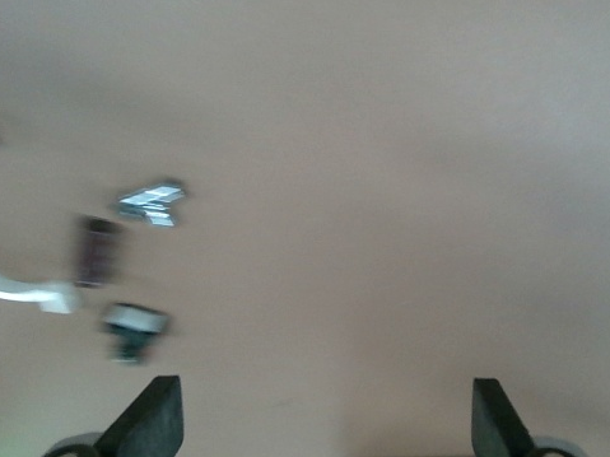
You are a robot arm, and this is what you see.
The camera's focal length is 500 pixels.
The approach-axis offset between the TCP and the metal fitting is 28cm.
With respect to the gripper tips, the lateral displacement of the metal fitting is 18cm left.
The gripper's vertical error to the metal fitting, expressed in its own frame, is 5cm up.
